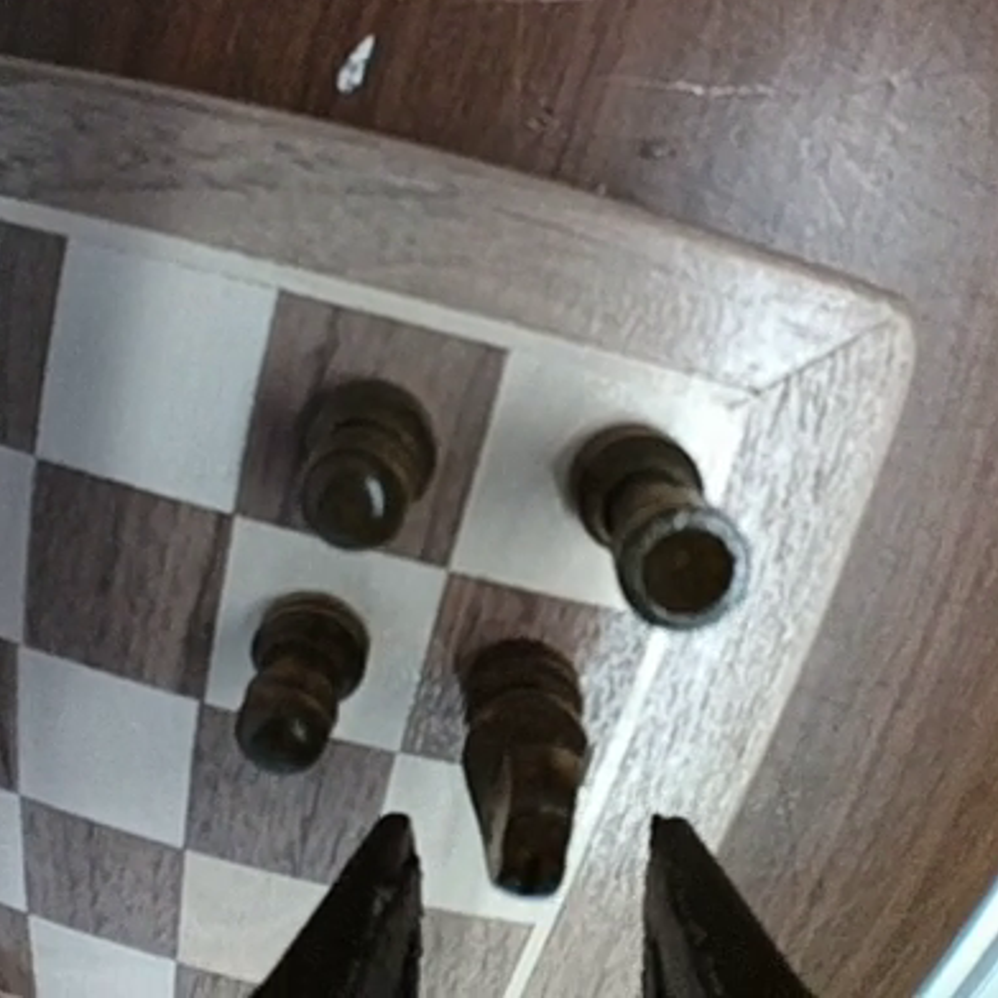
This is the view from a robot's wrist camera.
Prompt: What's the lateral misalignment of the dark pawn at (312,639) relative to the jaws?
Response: 1.1 inches to the left

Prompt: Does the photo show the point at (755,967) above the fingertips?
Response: no

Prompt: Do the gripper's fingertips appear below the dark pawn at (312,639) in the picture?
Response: yes

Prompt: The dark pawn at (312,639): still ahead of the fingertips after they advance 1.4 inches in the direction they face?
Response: no

